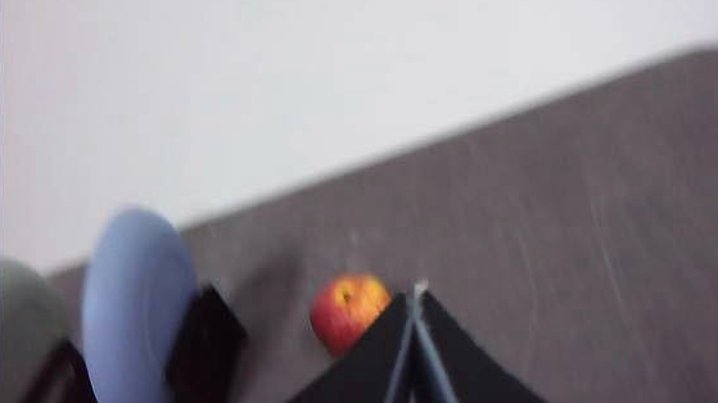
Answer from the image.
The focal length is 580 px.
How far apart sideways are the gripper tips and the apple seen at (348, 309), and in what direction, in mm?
56 millimetres to the left, roughly.

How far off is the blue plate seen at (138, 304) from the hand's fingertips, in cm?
My estimate: 38.2 centimetres.

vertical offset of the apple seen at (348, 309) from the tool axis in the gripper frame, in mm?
The gripper should go 197 millimetres down.

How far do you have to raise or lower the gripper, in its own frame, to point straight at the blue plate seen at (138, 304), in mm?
It's 168 millimetres down in the gripper's frame.

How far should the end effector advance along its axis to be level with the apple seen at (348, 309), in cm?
Looks like 30.7 centimetres.

